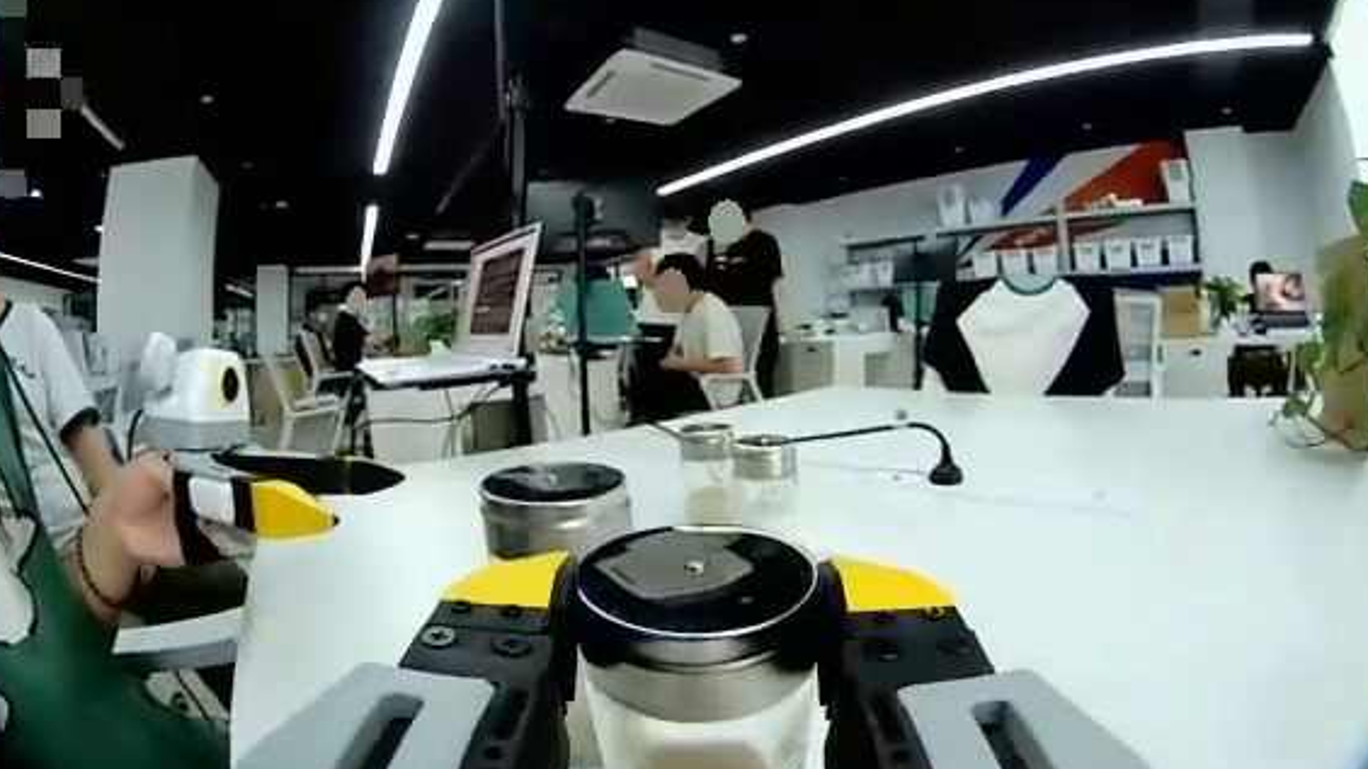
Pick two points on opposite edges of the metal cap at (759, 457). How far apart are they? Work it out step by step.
Actual span: about 4.2 cm
Edges: (733, 457), (794, 457)
Apparent span = 794 - 733 = 61 px
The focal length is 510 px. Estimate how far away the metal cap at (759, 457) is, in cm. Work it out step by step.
Distance = focal length * actual span / apparent span = 510 * 4.2 / 61 = 35.1 cm
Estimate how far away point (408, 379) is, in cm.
69.0
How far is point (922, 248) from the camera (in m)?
3.66
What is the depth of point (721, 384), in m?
2.39
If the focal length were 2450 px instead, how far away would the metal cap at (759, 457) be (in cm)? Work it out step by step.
Distance = focal length * actual span / apparent span = 2450 * 4.2 / 61 = 168.7 cm
